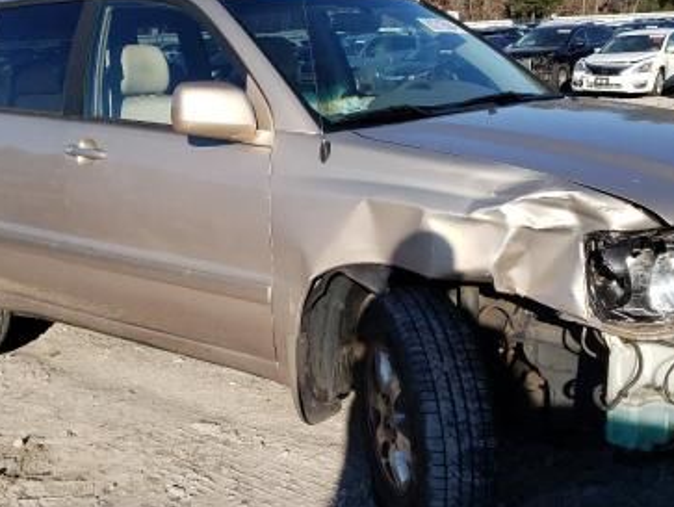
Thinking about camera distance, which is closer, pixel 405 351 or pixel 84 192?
pixel 405 351

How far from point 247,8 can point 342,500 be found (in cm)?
187

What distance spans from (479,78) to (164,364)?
2.14m

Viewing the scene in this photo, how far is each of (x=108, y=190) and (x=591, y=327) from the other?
2025mm

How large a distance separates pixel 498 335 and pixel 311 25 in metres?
1.49

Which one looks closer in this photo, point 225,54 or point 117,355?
point 225,54

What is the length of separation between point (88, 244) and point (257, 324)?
0.95 meters

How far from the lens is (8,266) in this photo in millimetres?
4409

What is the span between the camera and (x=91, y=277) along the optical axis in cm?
401

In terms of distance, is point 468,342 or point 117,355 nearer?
point 468,342

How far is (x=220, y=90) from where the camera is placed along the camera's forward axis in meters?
3.22

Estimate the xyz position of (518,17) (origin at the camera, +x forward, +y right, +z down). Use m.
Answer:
(63.00, 11.98, -15.54)

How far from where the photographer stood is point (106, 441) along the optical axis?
13.2 ft

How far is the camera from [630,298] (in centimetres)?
264

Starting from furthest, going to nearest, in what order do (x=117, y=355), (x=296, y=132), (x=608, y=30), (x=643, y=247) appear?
(x=608, y=30)
(x=117, y=355)
(x=296, y=132)
(x=643, y=247)

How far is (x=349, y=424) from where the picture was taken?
13.2 feet

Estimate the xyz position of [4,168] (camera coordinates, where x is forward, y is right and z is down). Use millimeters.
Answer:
(4257, -1495, -384)

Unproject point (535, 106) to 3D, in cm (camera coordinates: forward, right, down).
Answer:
(375, 78, -58)

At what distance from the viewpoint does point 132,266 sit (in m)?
3.80

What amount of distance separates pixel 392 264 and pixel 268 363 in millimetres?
763

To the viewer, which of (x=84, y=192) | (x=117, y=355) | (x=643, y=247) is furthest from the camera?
(x=117, y=355)

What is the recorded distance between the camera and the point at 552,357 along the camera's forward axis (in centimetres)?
295

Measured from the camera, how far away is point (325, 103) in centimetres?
339
